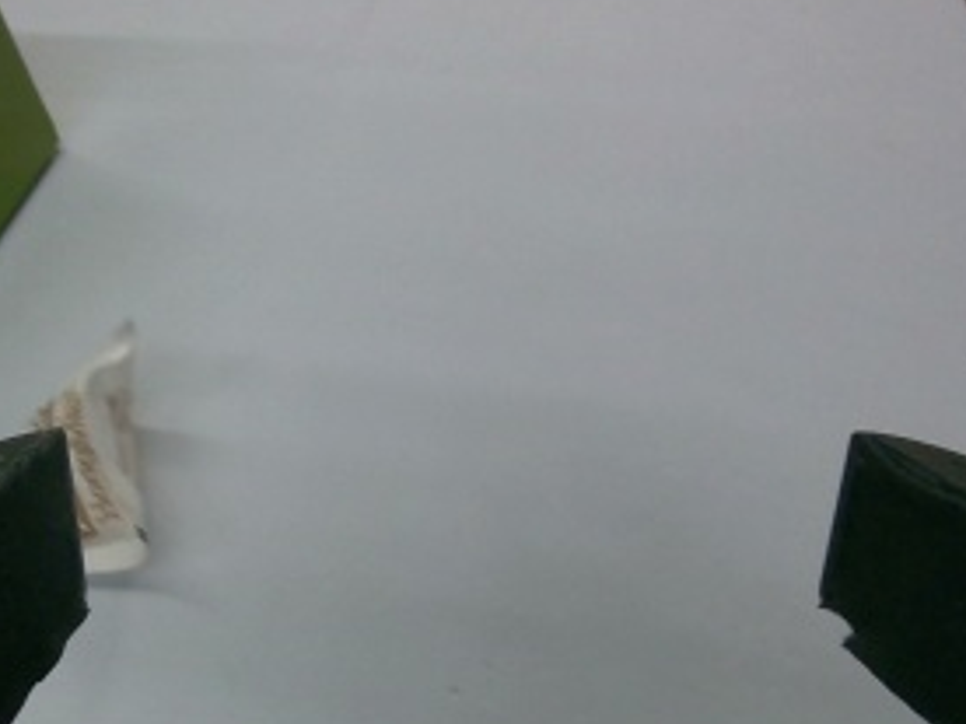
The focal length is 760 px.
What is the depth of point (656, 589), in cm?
18.2
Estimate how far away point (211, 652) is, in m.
0.183
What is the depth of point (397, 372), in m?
0.228
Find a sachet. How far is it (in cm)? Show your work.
Location: (96, 456)
Edges: (83, 367), (95, 573)
Span in pixels = sqrt((95 - 83)^2 + (573 - 367)^2) = 206 px
Physical span ≈ 5.3 cm
Depth = focal length * physical span / span in pixels = 760 * 5.3 / 206 = 19.6 cm
